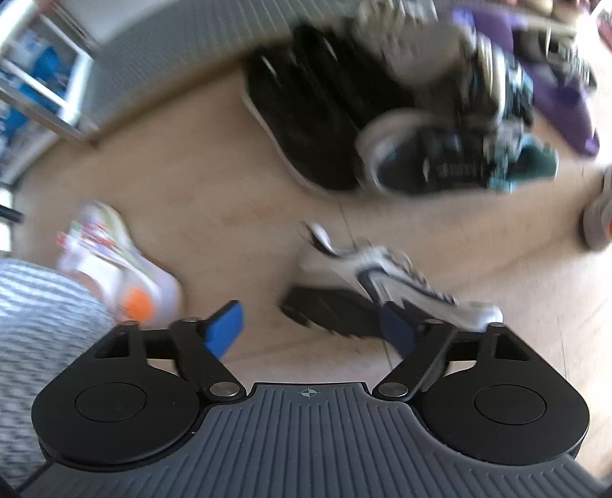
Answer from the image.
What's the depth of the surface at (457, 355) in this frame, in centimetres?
approx. 8.2 cm
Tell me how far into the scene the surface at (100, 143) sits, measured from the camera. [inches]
approx. 16.1 in
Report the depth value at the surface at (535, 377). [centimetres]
approx. 5.3 cm
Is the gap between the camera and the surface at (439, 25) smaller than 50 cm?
yep
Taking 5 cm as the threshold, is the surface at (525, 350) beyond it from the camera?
yep
